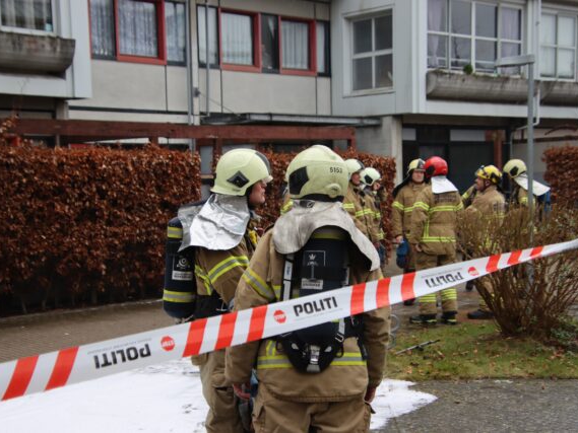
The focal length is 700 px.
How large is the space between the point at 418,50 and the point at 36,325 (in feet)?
41.8

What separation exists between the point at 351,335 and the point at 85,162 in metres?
6.95

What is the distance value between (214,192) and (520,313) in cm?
413

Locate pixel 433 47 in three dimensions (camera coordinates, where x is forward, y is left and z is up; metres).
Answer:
(19.03, -3.92, 4.61)

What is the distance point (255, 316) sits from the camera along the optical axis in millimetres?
3106

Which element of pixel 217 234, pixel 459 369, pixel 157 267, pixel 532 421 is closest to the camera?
pixel 217 234

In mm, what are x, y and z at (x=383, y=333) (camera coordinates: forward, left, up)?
(3272, -442, -546)

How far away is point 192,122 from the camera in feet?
53.7

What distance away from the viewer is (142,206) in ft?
32.5

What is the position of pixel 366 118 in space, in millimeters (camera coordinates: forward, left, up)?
(18489, -2039, 2601)

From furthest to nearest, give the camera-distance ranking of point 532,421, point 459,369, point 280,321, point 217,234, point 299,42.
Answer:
point 299,42 → point 459,369 → point 532,421 → point 217,234 → point 280,321

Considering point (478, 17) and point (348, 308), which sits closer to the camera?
point (348, 308)

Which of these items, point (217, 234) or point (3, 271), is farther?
point (3, 271)

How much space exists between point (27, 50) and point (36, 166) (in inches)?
191

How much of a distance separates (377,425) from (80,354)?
2917 mm

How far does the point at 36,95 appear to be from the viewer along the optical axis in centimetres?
1340

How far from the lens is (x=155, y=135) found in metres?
10.7

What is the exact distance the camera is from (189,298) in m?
4.04

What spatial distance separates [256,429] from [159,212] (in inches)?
281

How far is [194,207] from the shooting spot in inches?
159

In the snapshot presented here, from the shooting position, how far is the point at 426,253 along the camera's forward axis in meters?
8.65

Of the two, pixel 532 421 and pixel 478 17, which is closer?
pixel 532 421

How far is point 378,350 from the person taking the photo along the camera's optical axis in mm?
3270
